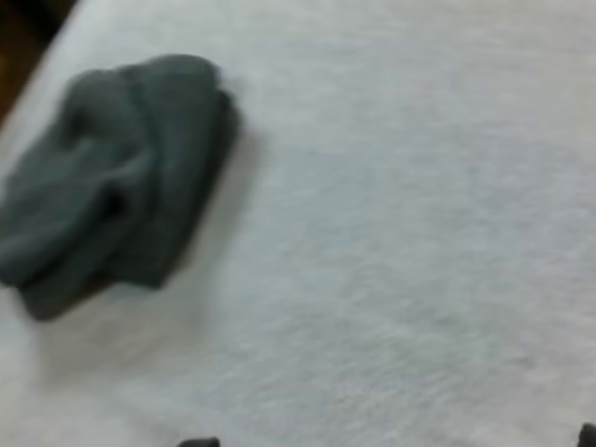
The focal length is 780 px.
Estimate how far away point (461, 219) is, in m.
0.478
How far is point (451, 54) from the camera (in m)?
0.530
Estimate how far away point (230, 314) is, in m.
0.528
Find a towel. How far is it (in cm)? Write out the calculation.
Position in the image: (105, 198)
Opposite edges: (44, 318), (176, 55)
Size in pixels = √((176 − 44)² + (318 − 55)²) = 294 px
Actual size ≈ 21.5 cm
Distance = focal length × actual size / size in pixels = 780 × 21.5 / 294 = 57.0 cm
